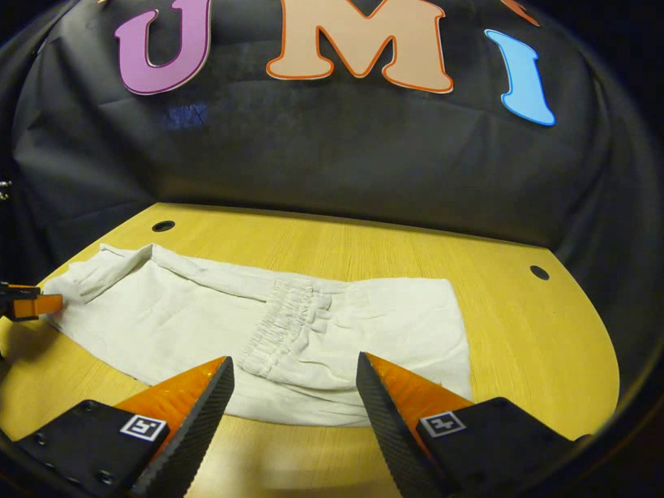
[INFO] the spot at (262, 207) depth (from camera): 22.9 in
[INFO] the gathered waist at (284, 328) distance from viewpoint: 9.9 in
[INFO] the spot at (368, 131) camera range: 17.3 in
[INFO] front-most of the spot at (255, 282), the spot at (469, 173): the spot at (255, 282)
